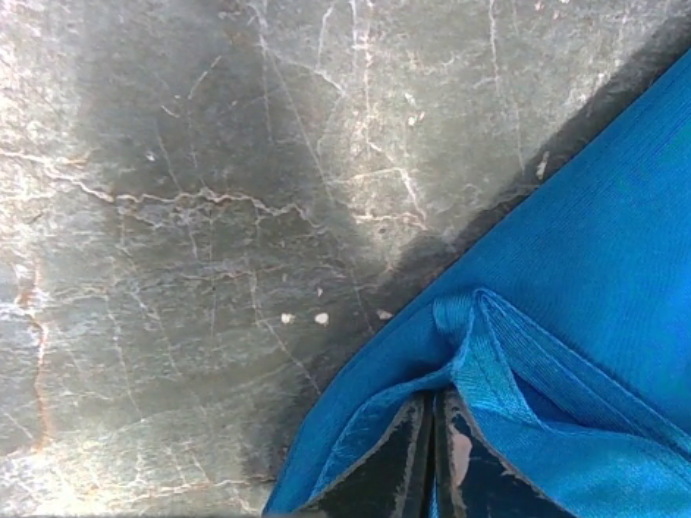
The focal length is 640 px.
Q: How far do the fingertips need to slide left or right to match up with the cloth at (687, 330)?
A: Something like 7.0cm to the right.
